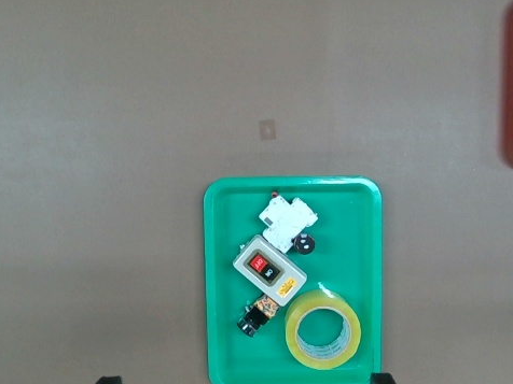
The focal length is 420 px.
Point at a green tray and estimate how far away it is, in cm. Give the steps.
Location: (258, 365)
Opposite edges: (206, 286), (380, 283)
Size in the image = sqrt((380 - 206)^2 + (286 - 283)^2) = 174 px
Actual size: about 26.2 cm
Distance from the camera = focal length * actual size / size in the image = 420 * 26.2 / 174 = 63.2 cm
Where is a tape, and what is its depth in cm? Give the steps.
Location: (330, 355)
Opposite edges: (323, 289), (323, 369)
Size in the image = 369 - 289 = 80 px
Actual size: about 11.7 cm
Distance from the camera = focal length * actual size / size in the image = 420 * 11.7 / 80 = 61.4 cm
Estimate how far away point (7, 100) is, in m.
0.615
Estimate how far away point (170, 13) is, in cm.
61.2
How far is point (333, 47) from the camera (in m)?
0.624
